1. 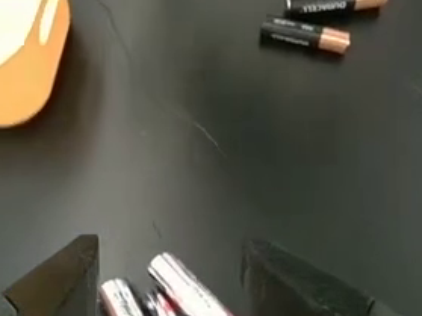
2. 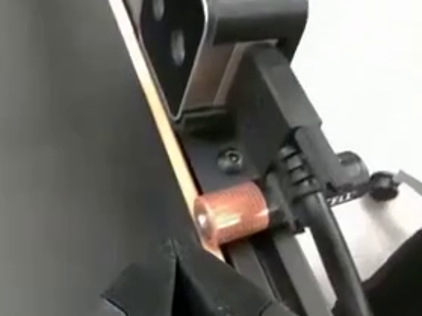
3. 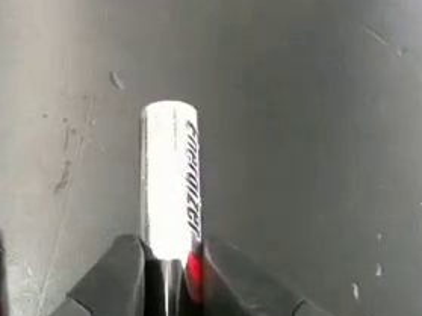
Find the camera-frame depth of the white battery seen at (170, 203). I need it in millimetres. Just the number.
102
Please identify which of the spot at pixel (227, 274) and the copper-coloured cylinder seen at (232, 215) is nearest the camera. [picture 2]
spot at pixel (227, 274)
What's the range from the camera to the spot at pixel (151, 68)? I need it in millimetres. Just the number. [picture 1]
273
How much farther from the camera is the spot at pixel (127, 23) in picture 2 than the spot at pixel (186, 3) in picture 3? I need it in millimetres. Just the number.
68
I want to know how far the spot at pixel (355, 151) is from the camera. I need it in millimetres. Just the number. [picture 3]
126
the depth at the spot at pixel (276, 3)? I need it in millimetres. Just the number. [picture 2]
120
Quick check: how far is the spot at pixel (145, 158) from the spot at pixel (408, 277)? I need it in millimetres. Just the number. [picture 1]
131
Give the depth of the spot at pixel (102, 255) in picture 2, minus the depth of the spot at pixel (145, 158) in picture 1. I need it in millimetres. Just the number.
-103
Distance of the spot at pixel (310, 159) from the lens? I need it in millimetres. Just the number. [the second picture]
115
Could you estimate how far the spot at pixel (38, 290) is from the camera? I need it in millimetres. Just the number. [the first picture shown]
72
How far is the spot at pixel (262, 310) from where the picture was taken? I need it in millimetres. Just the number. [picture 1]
93
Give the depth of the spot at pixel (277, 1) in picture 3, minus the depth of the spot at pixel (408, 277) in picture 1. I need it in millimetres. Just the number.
-87
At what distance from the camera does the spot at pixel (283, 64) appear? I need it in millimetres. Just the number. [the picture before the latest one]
126
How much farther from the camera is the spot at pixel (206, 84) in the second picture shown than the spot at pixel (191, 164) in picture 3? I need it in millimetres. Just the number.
24
